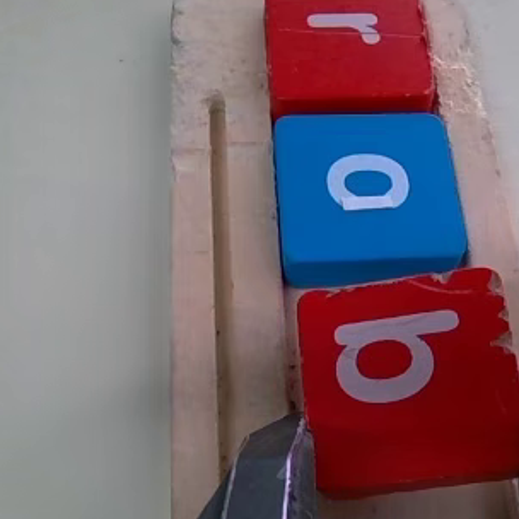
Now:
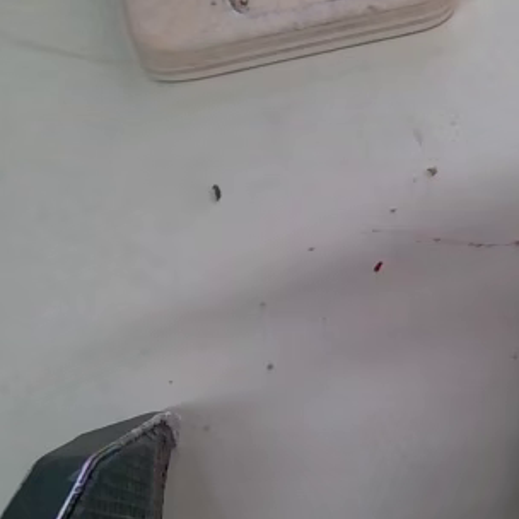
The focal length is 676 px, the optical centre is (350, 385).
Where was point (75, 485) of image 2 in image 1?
on the gripper
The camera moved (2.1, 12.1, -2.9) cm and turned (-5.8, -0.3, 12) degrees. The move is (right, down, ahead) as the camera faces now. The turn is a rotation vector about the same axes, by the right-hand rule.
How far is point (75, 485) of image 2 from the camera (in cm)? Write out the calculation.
Match in image 1: it moves with the camera, so can't triangulate
Estimated depth ≈ 7.0 cm
